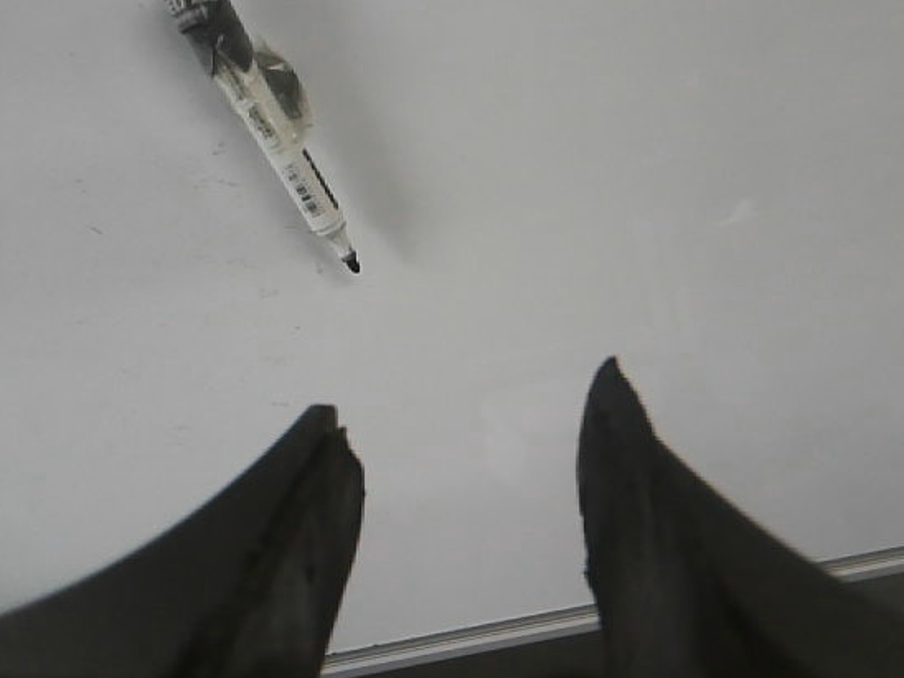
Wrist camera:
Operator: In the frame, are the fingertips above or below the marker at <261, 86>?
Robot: below
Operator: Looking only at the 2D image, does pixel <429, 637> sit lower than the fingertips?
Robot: yes
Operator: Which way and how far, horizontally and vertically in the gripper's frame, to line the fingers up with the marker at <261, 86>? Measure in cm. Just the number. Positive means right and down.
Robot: -7, -3
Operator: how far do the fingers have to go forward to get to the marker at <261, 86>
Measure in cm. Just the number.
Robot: 21
